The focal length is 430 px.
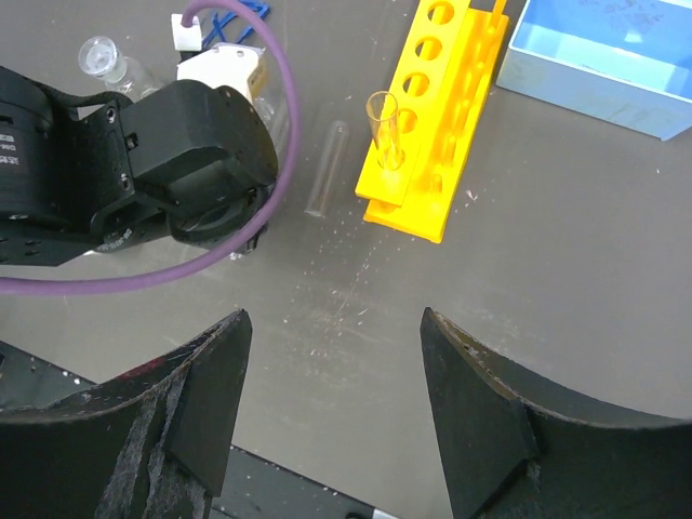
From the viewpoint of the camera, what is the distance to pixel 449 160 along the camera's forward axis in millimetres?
395

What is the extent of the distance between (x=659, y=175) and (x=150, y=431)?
1.533 feet

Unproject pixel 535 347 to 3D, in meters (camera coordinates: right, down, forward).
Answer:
(0.176, 0.078, 0.390)

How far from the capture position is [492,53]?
1.323ft

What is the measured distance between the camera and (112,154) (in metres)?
0.203

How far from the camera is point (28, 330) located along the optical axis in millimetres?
467

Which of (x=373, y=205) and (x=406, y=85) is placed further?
(x=373, y=205)

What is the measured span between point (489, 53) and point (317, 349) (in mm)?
330

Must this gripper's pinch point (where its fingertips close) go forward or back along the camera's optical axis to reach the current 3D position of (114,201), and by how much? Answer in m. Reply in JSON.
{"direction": "forward", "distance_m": 0.051}

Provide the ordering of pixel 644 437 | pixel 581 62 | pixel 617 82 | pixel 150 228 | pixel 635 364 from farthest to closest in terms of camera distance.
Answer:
1. pixel 581 62
2. pixel 635 364
3. pixel 617 82
4. pixel 150 228
5. pixel 644 437

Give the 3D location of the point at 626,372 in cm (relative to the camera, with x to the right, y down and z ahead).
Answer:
(25.2, 9.8, 37.6)

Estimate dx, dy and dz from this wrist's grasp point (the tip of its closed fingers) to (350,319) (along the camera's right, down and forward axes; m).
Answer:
(0.009, 0.035, 0.268)

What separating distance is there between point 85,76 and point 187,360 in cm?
53.6

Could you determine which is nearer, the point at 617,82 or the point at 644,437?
the point at 644,437

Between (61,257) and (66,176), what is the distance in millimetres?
42

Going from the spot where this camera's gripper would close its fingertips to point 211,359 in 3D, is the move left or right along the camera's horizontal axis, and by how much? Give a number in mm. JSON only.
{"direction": "left", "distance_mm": 29}

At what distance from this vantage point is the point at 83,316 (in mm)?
460

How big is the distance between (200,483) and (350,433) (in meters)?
0.332

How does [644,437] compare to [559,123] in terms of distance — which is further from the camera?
[559,123]

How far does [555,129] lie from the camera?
40.8 centimetres

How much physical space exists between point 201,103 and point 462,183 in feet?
0.938

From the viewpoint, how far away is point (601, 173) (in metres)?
0.397

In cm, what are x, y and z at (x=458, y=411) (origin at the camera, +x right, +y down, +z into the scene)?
(2.8, 3.6, 10.3)

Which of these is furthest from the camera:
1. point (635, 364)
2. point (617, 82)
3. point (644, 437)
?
point (635, 364)

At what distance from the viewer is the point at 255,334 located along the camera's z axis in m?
0.430

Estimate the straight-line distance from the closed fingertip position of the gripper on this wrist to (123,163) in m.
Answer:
0.132

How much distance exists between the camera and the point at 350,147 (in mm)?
436
